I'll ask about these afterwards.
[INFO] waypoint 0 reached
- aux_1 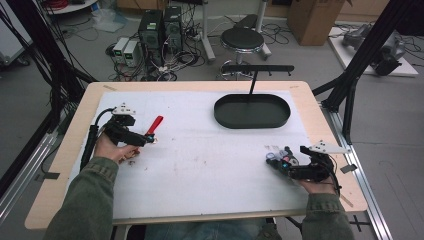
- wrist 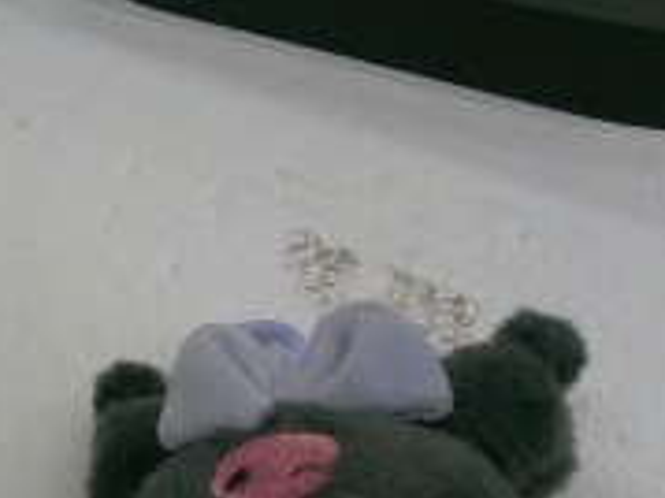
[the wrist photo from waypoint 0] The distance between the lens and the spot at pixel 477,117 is 0.243m.
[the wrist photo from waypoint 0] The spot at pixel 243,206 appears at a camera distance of 0.217m.
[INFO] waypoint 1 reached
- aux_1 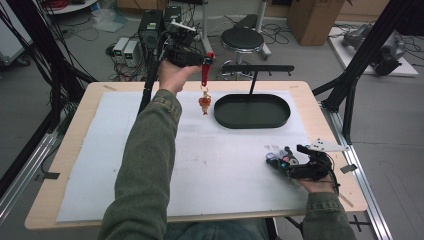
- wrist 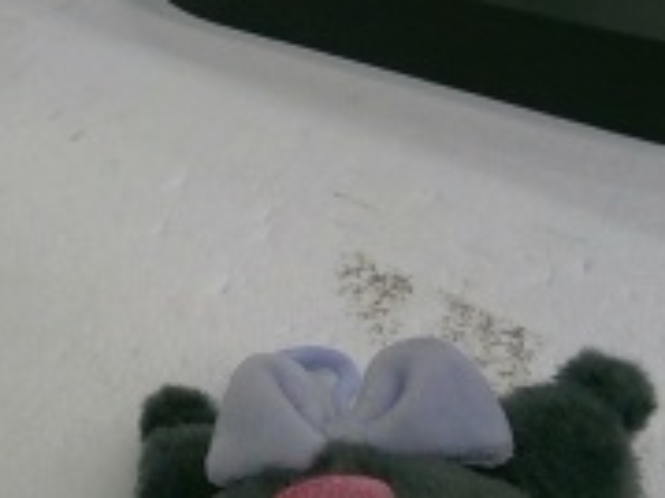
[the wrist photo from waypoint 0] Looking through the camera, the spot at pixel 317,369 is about 0.130m away.
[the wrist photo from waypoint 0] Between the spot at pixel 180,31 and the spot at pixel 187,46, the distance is 0.010m.
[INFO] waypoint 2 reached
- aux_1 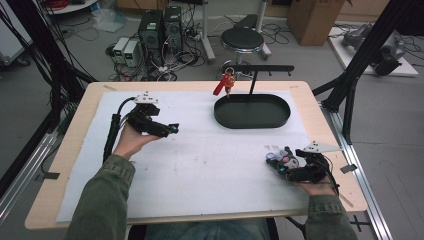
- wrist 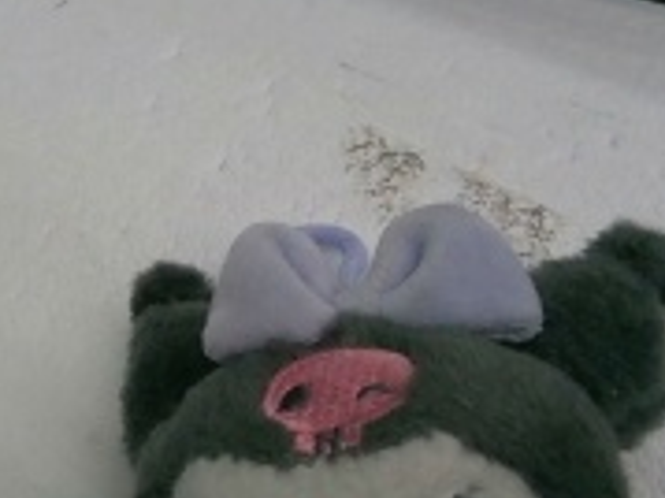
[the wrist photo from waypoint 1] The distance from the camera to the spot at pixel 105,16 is 0.291m.
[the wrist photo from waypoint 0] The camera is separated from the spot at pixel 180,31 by 0.275m.
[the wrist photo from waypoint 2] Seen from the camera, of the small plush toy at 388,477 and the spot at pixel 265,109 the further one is the spot at pixel 265,109.
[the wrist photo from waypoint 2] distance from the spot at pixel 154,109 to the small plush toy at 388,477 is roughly 0.136m
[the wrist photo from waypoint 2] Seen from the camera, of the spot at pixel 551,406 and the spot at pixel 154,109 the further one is the spot at pixel 154,109.
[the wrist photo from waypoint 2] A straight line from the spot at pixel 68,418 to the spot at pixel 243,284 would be 0.056m long.
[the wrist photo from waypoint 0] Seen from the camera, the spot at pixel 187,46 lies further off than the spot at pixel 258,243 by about 0.062m.
